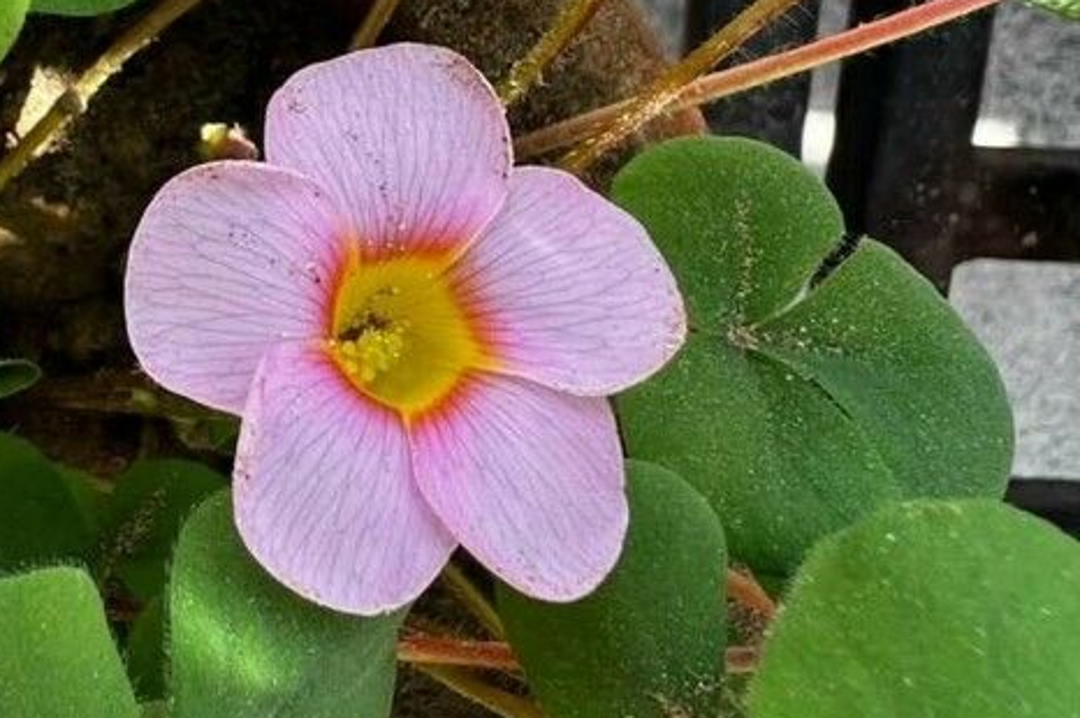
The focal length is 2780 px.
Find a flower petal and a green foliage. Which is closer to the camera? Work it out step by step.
Flower petal: at (332, 489), depth: about 18.6 cm
Green foliage: at (798, 357), depth: about 21.1 cm
Comparison: 18.6 < 21.1
Answer: flower petal
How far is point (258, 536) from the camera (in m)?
0.182
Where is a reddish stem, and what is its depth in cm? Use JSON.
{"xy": [789, 59], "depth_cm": 22.2}
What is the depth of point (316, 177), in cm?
19.2
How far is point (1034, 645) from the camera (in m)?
0.169
